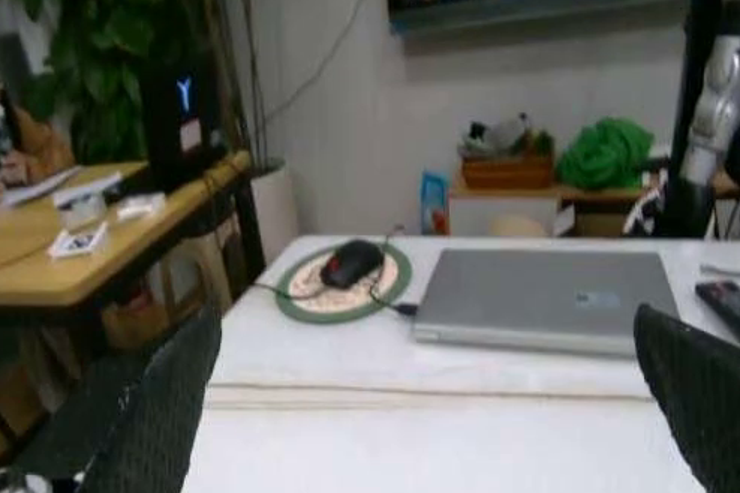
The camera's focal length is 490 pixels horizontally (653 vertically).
the black mouse seen at (355, 258) size along longest axis:
104 millimeters
camera-nearest of the black mouse seen at (355, 258) and the silver laptop seen at (495, 298):
the silver laptop
